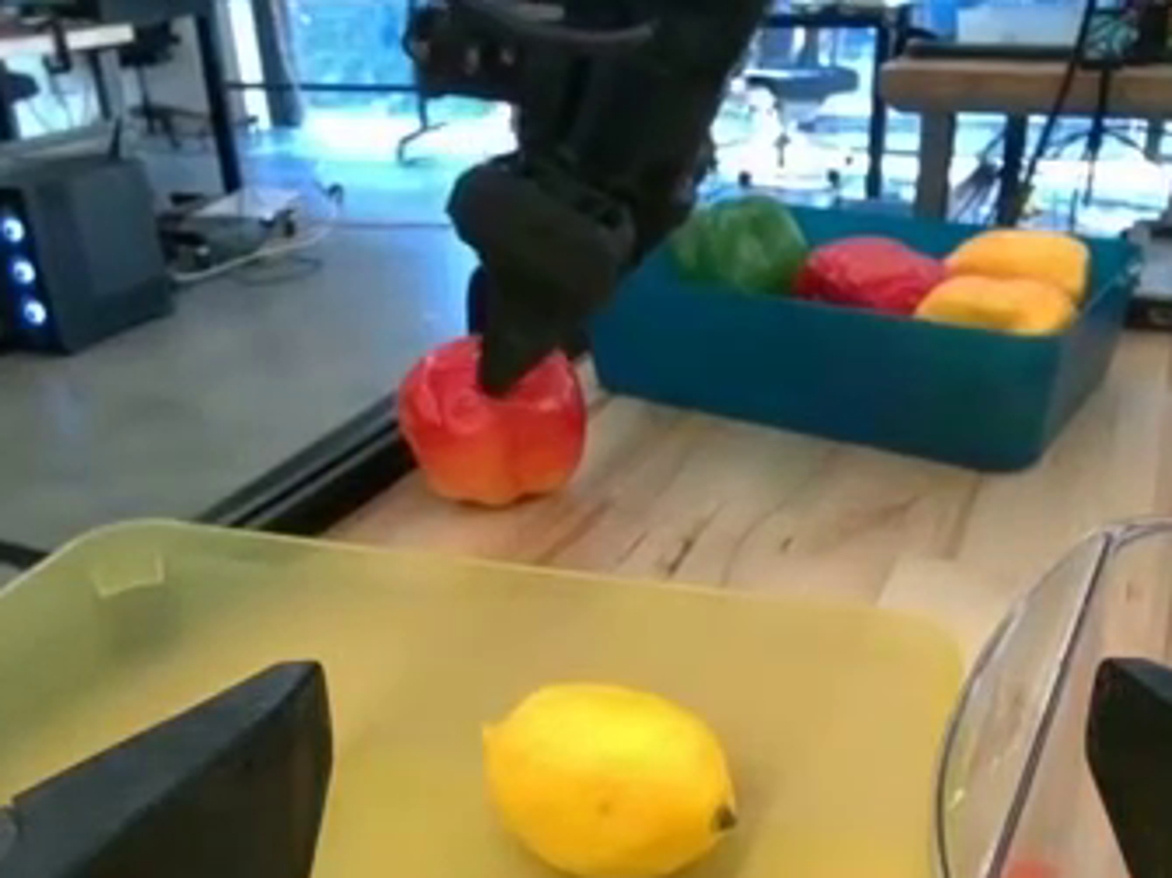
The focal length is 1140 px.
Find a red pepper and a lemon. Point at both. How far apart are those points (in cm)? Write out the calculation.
Red pepper: at (498, 445), depth ≈ 46.4 cm
Lemon: at (606, 760), depth ≈ 27.5 cm
Difference in the image plane ≈ 9.9 cm
Depth difference = 46.4 − 27.5 = 18.9 cm
Total distance = √(difference in the image plane² + depth difference²) = √(9.9² + 18.9²) = 21.3 cm
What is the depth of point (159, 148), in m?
4.880
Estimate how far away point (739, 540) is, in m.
0.462
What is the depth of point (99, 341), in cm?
340.8
